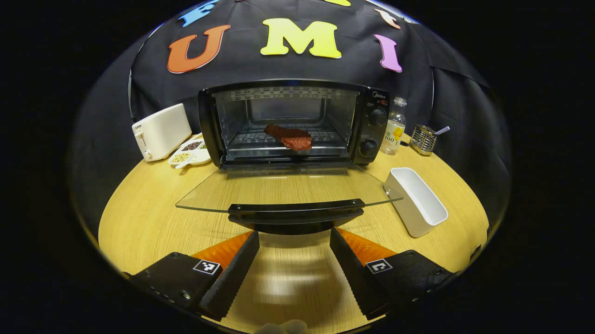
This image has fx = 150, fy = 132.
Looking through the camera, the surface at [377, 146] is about 0.249 meters away.
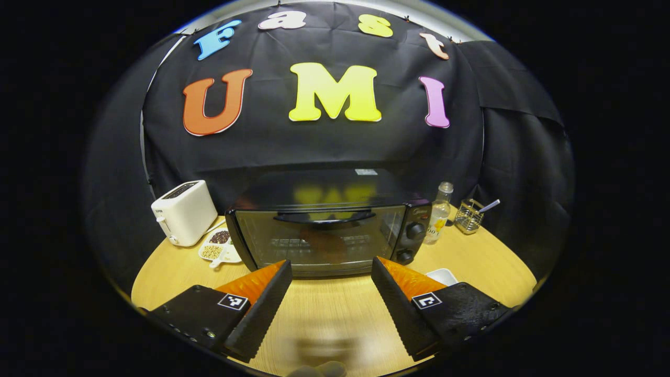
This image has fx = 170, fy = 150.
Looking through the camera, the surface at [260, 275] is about 0.108 meters away.
